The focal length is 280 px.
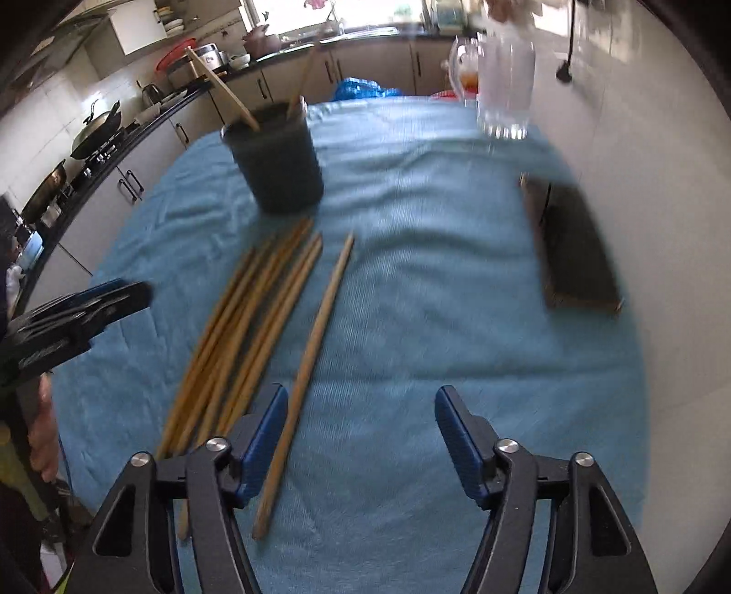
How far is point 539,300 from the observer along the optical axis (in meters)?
0.179

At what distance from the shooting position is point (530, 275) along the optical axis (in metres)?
0.191

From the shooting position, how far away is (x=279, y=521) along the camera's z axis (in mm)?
135

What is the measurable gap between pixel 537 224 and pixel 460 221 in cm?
7.4

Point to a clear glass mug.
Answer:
[503,87]

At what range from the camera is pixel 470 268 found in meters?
0.202

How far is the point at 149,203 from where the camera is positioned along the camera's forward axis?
1.218 ft

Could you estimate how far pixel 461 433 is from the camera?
84 millimetres

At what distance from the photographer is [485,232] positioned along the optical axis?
216mm

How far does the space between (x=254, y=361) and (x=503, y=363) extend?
17.0cm

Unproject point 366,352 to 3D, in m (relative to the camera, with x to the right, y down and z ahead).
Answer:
(0.004, 0.024, 0.183)

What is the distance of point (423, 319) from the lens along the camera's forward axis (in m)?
0.188

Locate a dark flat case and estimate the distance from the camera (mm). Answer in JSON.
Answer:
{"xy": [576, 247], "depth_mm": 185}

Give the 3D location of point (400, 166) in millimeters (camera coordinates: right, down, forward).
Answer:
(45, -165, 276)

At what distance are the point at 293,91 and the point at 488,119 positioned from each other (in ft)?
4.131

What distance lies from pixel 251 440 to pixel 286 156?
0.731 ft

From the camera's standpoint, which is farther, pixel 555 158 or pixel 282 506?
pixel 555 158

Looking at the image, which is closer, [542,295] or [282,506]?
[282,506]

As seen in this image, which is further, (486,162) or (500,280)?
(486,162)
